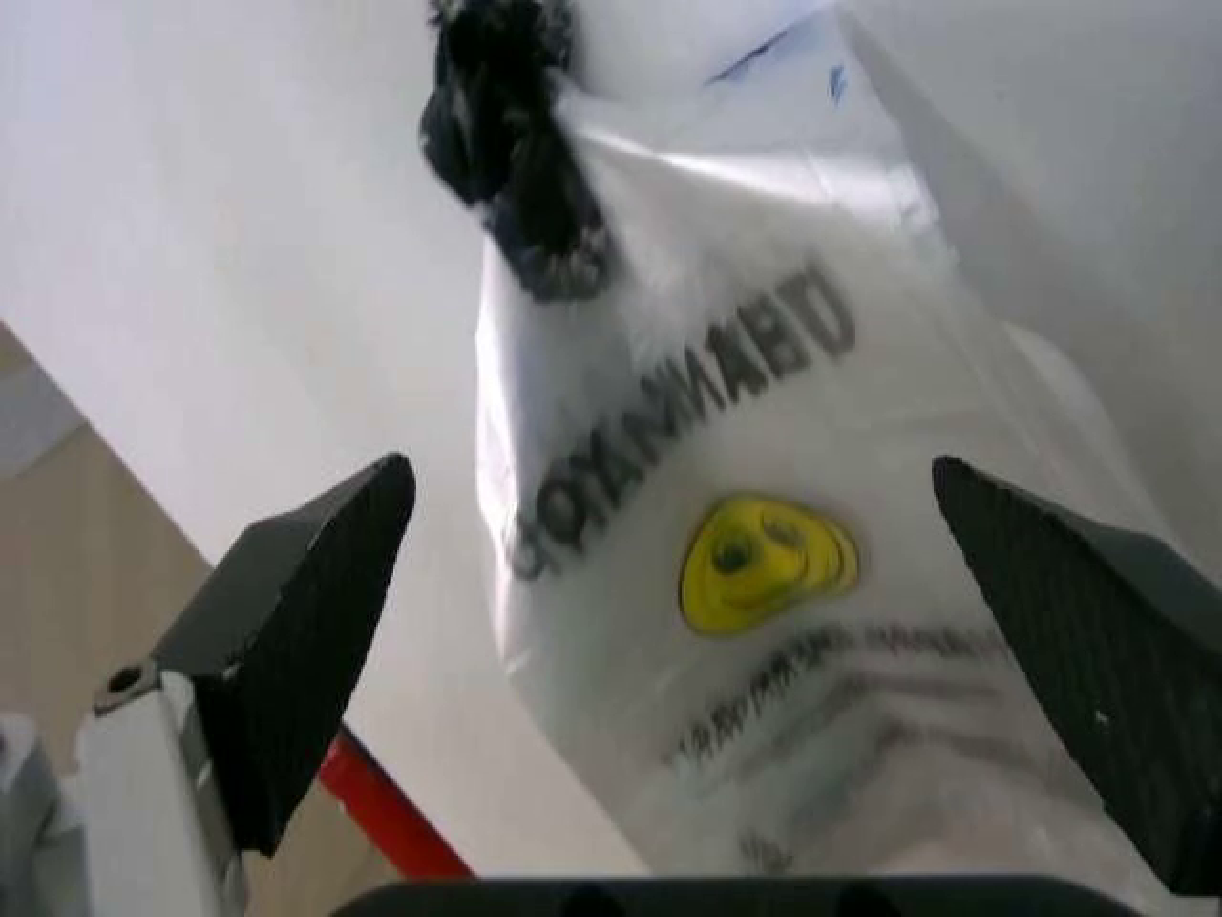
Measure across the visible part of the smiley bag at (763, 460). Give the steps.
Actual size ≈ 28.3 cm
Edges: (478, 465), (1094, 455)
Size in pixels = √((1094 - 478)² + (465 - 455)²) = 616 px
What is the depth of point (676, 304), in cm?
29.0
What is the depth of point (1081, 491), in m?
0.196
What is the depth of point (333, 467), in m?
0.573
